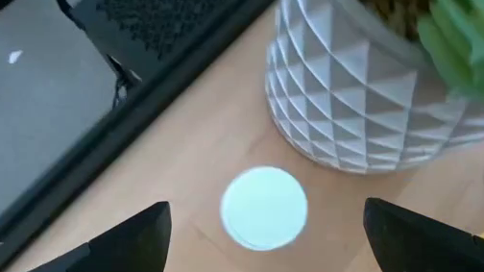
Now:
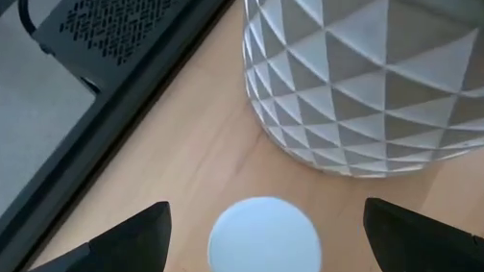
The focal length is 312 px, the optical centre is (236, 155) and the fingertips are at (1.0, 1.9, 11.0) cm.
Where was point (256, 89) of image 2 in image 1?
[274, 88]
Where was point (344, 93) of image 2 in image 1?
[339, 99]
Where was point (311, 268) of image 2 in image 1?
[296, 224]
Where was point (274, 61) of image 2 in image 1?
[291, 68]
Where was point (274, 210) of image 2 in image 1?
[276, 178]
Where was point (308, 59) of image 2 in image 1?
[317, 71]
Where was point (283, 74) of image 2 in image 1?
[297, 79]
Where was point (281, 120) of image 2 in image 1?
[291, 115]
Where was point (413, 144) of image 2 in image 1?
[385, 144]
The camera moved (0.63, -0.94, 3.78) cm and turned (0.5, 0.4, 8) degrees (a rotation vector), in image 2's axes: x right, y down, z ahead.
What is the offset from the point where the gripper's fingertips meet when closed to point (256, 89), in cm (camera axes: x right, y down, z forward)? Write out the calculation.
In image 1: (274, 88)
Lens distortion: small
Corrected for the turn = (274, 88) rotated by (-0.5, -0.4, -8) degrees = (262, 86)
Shift in x = 262 − 256 = 6 px, too small to triangulate
Depth ≈ 14.8 cm
Right of the camera = (x − centre x) × depth ÷ focal length = (256 − 236) × 14.8 ÷ 312 = 0.9 cm
Down from the camera = (y − centre y) × depth ÷ focal length = (89 − 155) × 14.8 ÷ 312 = -3.1 cm
From the fingertips = (right, down, depth) − fingertips = (0.9, -3.1, 14.8) − (1.0, 1.9, 11.0) = (-0.1, -5.0, 3.8) cm
Between the fingers? no
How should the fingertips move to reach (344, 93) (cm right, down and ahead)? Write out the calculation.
In image 1: (339, 99)
Lens distortion: small
Corrected for the turn = (339, 99) rotated by (-0.5, -0.4, -8) degrees = (328, 88)
Shift in x = 328 − 344 = -16 px
Pixels from centre = 328 − 236 = 92 px
Depth = (focal length × move right − pixels from centre × move ahead) ÷ shift = (312 × 0.63 − 92 × 3.78) ÷ (-16) = (196.56 − 347.76) ÷ (-16) = -151.2 ÷ (-16) = 9.4 cm
Right of the camera = (x − centre x) × depth ÷ focal length = (344 − 236) × 9.4 ÷ 312 = 3.3 cm
Down from the camera = (y − centre y) × depth ÷ focal length = (93 − 155) × 9.4 ÷ 312 = -1.9 cm
From the fingertips = (right, down, depth) − fingertips = (3.3, -1.9, 9.4) − (1.0, 1.9, 11.0) = (2.3, -3.8, -1.6) cm
Between the fingers? no
